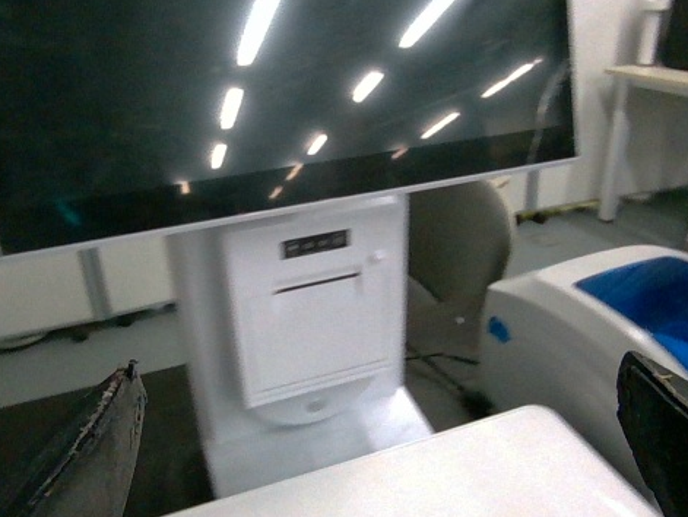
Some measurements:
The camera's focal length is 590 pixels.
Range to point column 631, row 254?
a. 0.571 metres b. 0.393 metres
a
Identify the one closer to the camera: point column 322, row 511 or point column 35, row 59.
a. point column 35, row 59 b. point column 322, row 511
a
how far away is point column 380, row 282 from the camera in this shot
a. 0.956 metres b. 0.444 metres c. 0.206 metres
b
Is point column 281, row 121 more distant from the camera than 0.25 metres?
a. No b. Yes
b
